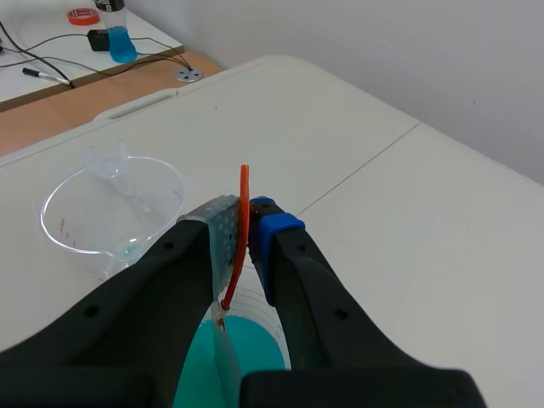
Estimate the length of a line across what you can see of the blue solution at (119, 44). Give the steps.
Real size ≈ 5.9 cm
Edge pixels: (110, 47), (131, 41)
Size in the image = √((131 − 110)² + (47 − 41)²) = 22 px
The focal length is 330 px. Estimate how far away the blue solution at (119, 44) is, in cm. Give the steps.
Depth = focal length × real size / size in the image = 330 × 5.9 / 22 = 88.5 cm
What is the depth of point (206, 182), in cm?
36.6
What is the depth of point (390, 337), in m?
0.28
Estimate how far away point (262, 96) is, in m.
0.48
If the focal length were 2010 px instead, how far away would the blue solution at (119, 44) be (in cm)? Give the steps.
Depth = focal length × real size / size in the image = 2010 × 5.9 / 22 = 539.0 cm
